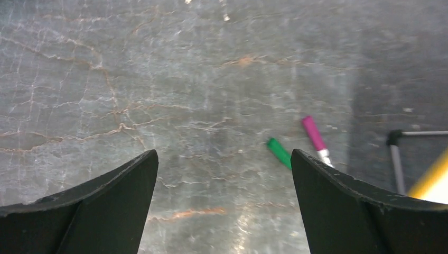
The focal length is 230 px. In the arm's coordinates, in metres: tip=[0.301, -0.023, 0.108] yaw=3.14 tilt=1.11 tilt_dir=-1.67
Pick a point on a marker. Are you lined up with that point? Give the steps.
Marker: at (310, 126)
Going straight down, the gripper lands at: (208, 164)
Error right in the picture ≈ 0.115 m
Error up in the picture ≈ 0.042 m
Picture right, in the arm's axes = (cos(yaw), sin(yaw)) = (cos(3.14), sin(3.14)) = (-1.000, 0.002)
Picture up, in the arm's axes = (-sin(yaw), cos(yaw)) = (-0.002, -1.000)
Move = error right × picture right + error up × picture up = 0.115 × (-1.000, 0.002) + 0.042 × (-0.002, -1.000) = (-0.115, -0.042) m
Goal = tip + move = (0.301, -0.023) + (-0.115, -0.042) = (0.186, -0.065) m
Distance to move = √((-0.115)² + (-0.042)²) = 0.122 m
Lined up (within 0.02 m)? 0.122 ≥ 0.02, so no
